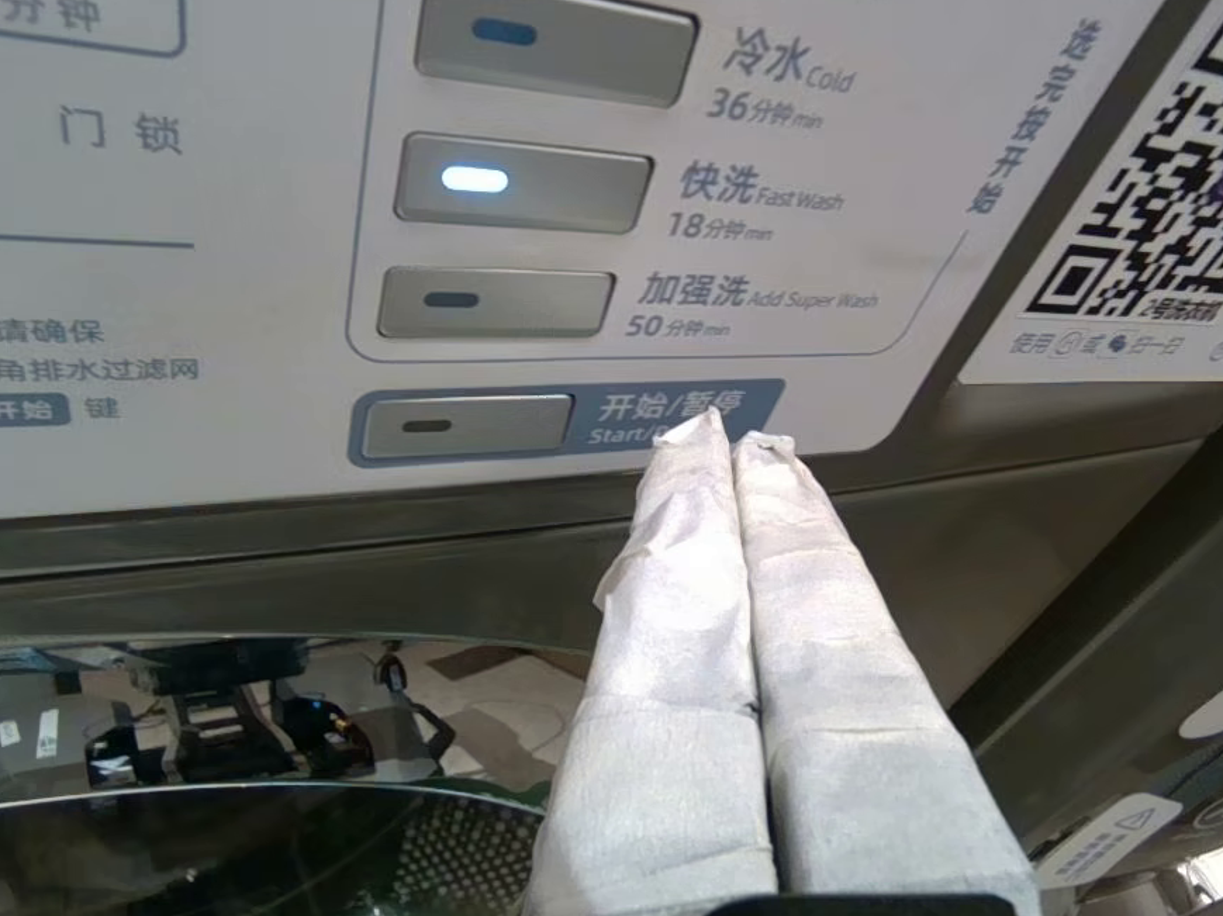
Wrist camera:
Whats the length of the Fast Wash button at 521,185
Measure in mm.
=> 28 mm.
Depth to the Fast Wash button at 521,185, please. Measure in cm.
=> I'd estimate 10 cm.
